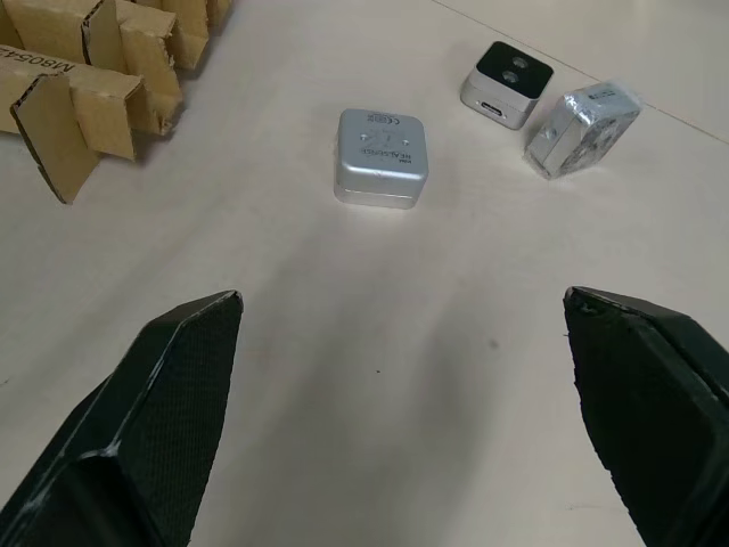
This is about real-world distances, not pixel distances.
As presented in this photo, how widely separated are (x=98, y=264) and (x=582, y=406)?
0.168m

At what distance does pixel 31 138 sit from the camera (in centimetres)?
15.5

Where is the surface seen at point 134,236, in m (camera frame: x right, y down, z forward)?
(-0.089, -0.014, 0.179)

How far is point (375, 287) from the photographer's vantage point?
191 millimetres

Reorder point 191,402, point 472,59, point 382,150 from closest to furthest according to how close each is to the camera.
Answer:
point 191,402, point 382,150, point 472,59

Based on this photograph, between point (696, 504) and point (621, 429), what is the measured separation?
1.7 centimetres

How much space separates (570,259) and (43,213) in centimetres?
23.1

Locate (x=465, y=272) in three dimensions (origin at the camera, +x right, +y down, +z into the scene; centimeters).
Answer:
(4.8, 0.1, 20.3)

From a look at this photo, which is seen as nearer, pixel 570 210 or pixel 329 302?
pixel 329 302

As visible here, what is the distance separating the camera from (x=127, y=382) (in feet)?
0.205

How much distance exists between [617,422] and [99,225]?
0.606 feet

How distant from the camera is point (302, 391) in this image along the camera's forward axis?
6.38 inches

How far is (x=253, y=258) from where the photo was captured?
7.28 inches

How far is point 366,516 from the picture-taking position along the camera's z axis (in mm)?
146

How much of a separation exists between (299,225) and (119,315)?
7.9 centimetres

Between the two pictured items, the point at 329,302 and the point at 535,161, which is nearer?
the point at 329,302

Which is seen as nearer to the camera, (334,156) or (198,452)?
(198,452)

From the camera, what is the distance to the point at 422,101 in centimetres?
25.8

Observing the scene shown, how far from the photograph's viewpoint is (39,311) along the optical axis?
158 millimetres

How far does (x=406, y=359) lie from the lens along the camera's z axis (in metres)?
0.177

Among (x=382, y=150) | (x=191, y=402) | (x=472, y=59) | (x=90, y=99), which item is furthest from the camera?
(x=472, y=59)

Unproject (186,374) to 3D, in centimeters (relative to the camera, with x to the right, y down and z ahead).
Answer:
(-2.7, 1.7, 7.1)

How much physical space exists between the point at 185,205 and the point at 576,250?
0.607 feet
